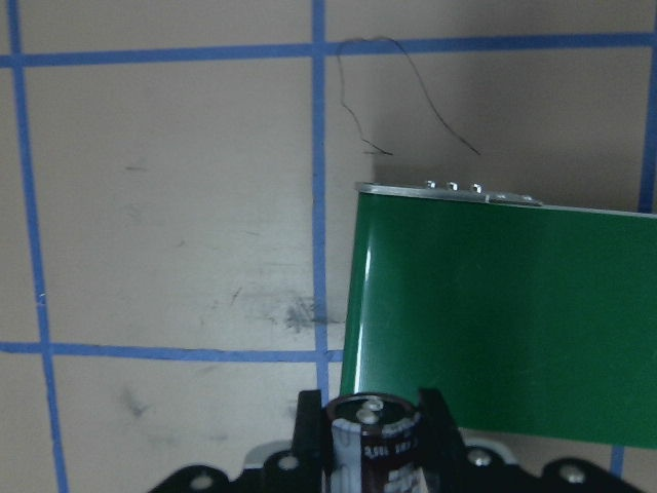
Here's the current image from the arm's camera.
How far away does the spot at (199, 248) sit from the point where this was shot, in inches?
15.2in
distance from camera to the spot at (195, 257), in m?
0.389m
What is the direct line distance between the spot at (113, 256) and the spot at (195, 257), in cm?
7.0cm
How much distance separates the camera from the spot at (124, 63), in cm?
36.7cm
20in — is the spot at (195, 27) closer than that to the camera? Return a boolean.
true
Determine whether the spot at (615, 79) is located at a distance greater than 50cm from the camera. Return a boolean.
false
